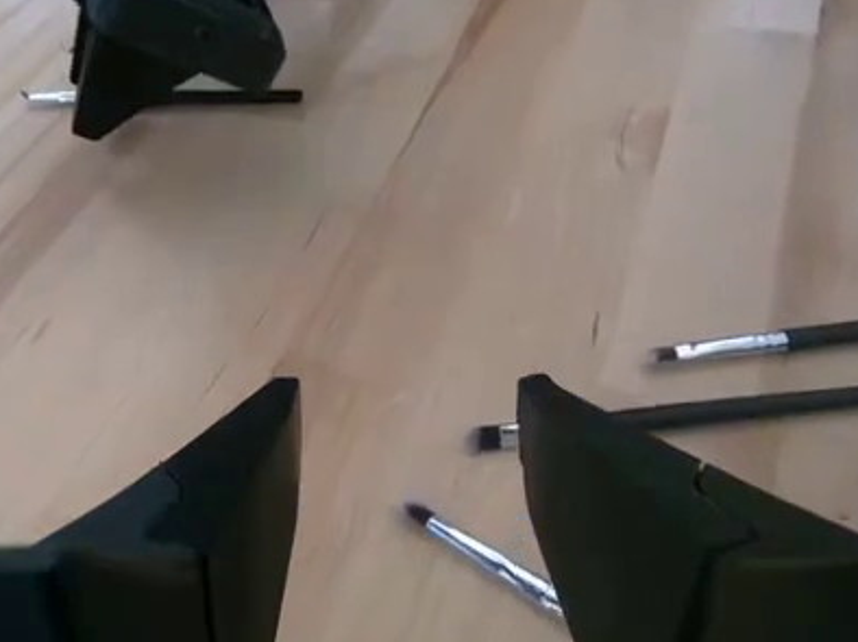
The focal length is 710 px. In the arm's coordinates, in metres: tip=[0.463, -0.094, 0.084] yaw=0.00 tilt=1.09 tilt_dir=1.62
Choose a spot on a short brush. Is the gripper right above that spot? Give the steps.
Short brush: at (484, 560)
Going straight down, the gripper lands at: (424, 603)
Error right in the picture ~ 0.016 m
Error up in the picture ~ 0.010 m
Picture right, in the arm's axes = (cos(yaw), sin(yaw)) = (cos(0.00), sin(0.00)) = (1.000, 0.000)
Picture up, in the arm's axes = (-sin(yaw), cos(yaw)) = (0.000, 1.000)
Move = error right * picture right + error up * picture up = 0.016 * (1.000, 0.000) + 0.010 * (0.000, 1.000) = (0.016, 0.010) m
New position = tip + move = (0.463, -0.094) + (0.016, 0.010) = (0.479, -0.084) m
Distance to move = sqrt(0.016**2 + 0.010**2) = 0.019 m
Lined up (within 0.02 m)? 0.019 < 0.02, so yes
